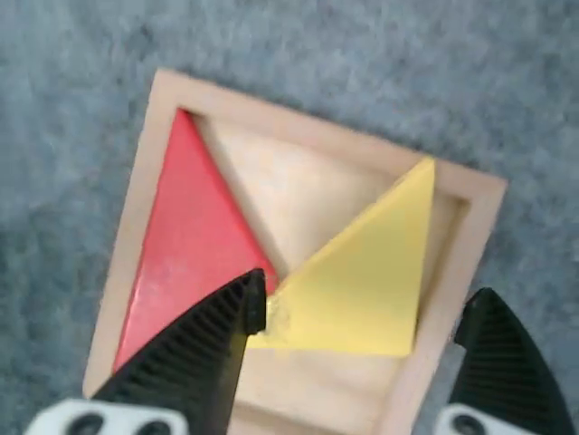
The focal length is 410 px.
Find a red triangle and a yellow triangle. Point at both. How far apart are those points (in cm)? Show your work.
Red triangle: at (186, 250), depth ≈ 14.9 cm
Yellow triangle: at (372, 273), depth ≈ 13.6 cm
Difference in the image plane ≈ 6.6 cm
Depth difference = 14.9 - 13.6 = 1.3 cm
Total distance = √(difference in the image plane² + depth difference²) = √(6.6² + 1.3²) = 6.7 cm
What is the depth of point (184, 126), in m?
0.140
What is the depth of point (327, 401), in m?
0.158
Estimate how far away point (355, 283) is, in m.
0.137
